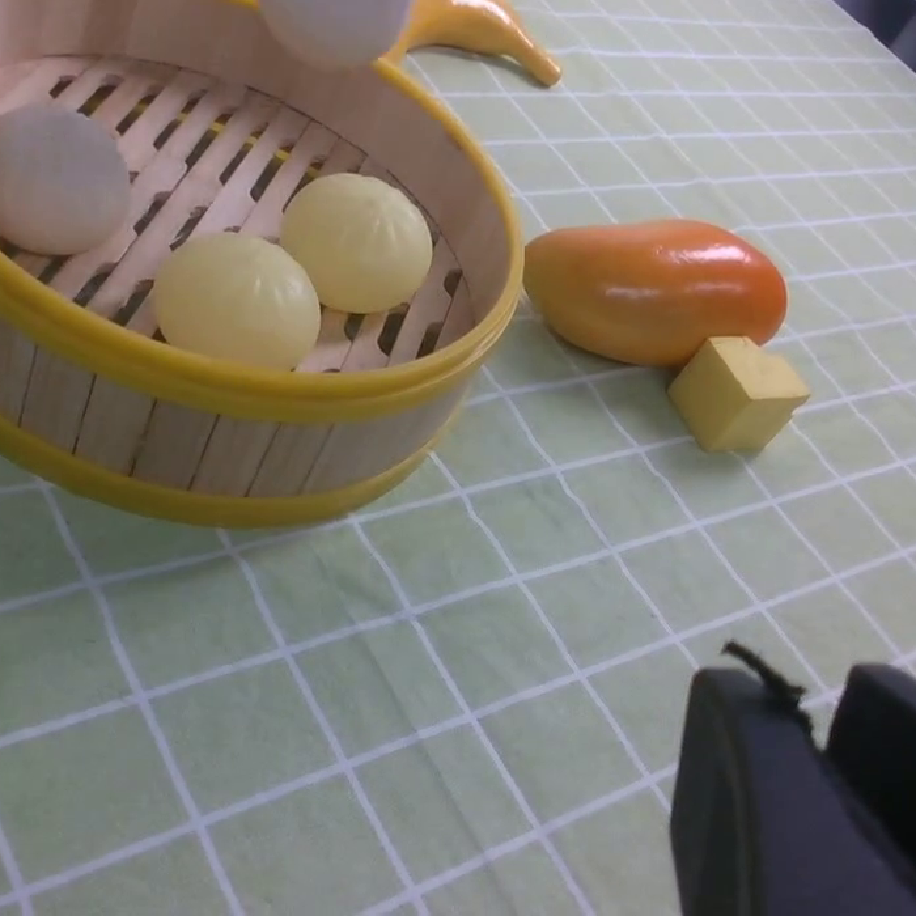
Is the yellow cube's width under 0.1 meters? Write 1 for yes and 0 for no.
1
